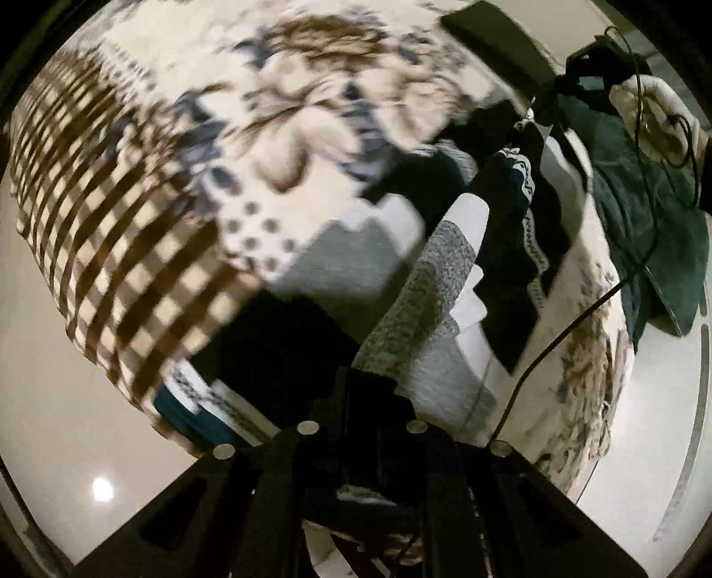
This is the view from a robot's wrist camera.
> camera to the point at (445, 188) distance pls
8.8 inches.
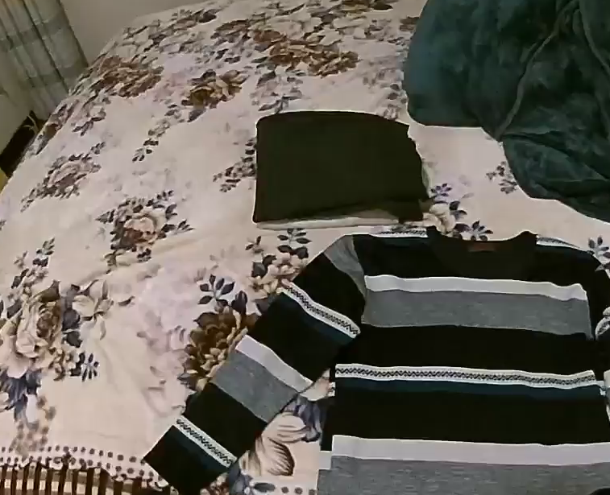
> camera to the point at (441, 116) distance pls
40.9 inches.
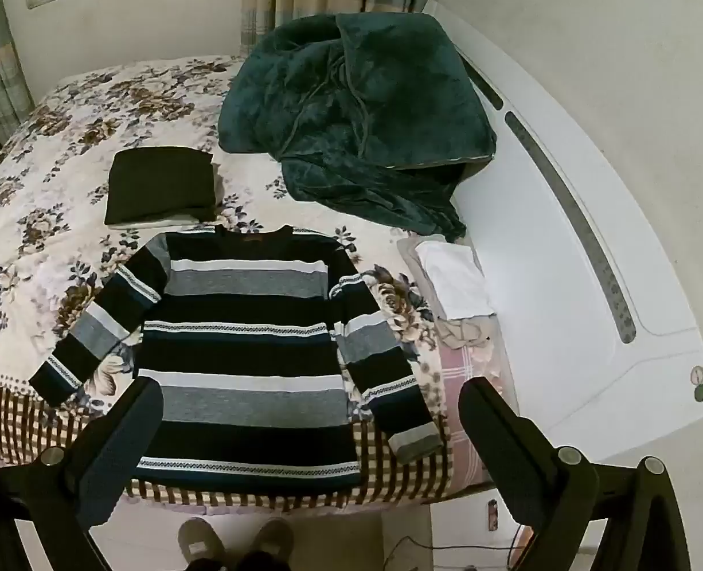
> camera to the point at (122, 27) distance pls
45.2 inches.
